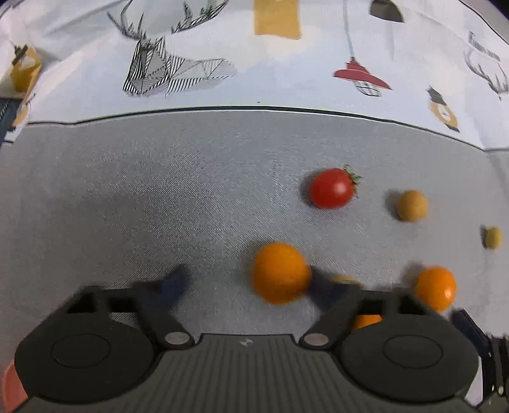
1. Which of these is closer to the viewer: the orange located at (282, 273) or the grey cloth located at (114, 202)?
orange
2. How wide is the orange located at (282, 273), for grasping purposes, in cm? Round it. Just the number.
4
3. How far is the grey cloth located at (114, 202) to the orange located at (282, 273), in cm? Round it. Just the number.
14
